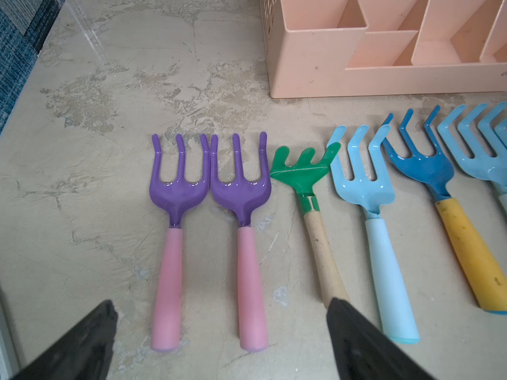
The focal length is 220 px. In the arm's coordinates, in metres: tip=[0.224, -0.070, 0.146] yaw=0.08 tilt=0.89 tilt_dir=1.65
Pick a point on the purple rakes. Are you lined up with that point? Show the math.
Purple rakes: at (210, 182)
Spot straight below the gripper: (227, 301)
Error right in the picture ≈ -0.020 m
Error up in the picture ≈ 0.123 m
Picture right, in the arm's axes = (cos(yaw), sin(yaw)) = (cos(0.08), sin(0.08)) = (0.997, 0.080)
Picture up, in the arm's axes = (-sin(yaw), cos(yaw)) = (-0.080, 0.997)
Move = error right × picture right + error up × picture up = -0.020 × (0.997, 0.080) + 0.123 × (-0.080, 0.997) = (-0.030, 0.121) m
Goal = tip + move = (0.224, -0.070) + (-0.030, 0.121) = (0.194, 0.051) m
Distance to move = √((-0.030)² + 0.121²) = 0.125 m
Lined up (within 0.02 m)? 0.125 ≥ 0.02, so no
